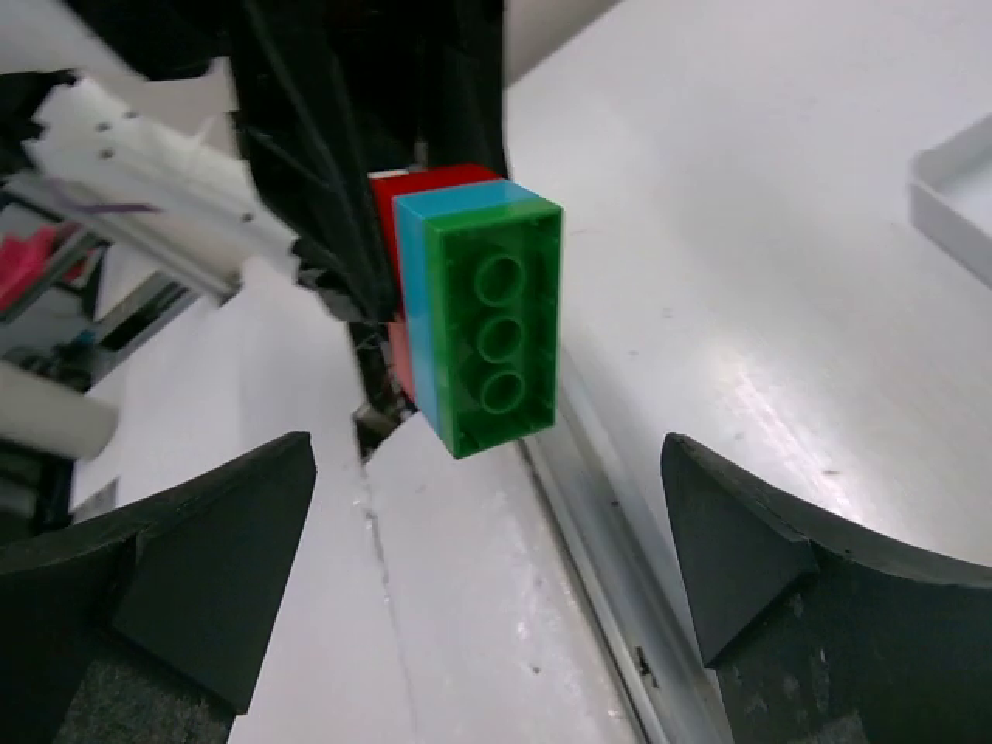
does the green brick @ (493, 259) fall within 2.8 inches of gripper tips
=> Yes
